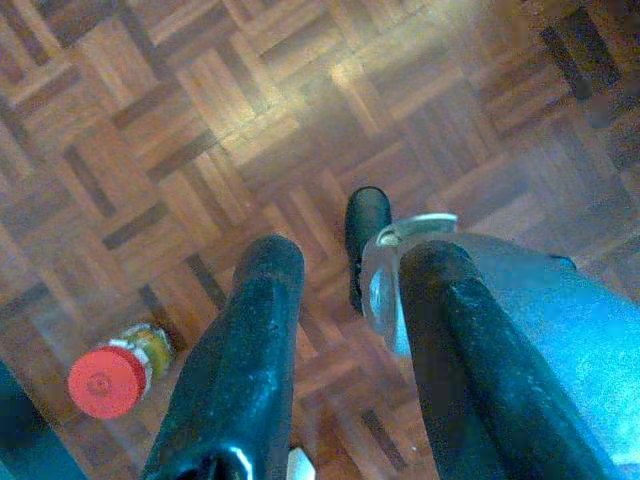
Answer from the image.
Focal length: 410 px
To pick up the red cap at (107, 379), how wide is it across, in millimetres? 101 millimetres
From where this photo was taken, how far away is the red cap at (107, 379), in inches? 22.1 inches
